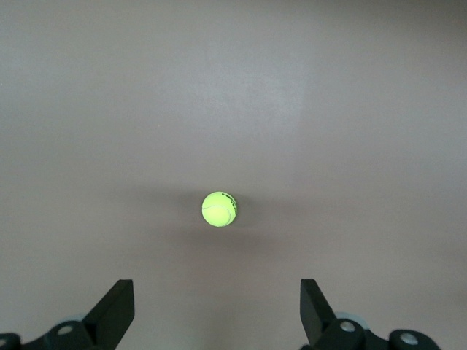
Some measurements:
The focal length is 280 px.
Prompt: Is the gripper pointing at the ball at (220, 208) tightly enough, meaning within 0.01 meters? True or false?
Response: false

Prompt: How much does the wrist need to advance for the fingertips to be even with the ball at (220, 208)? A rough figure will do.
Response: Around 33 centimeters forward.

